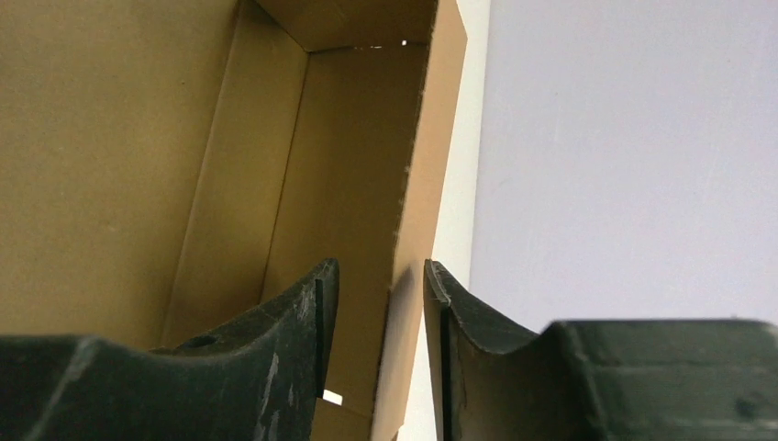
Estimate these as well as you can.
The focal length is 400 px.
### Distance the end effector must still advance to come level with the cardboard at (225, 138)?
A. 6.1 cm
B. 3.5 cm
A

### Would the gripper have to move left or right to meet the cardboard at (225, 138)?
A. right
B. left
B

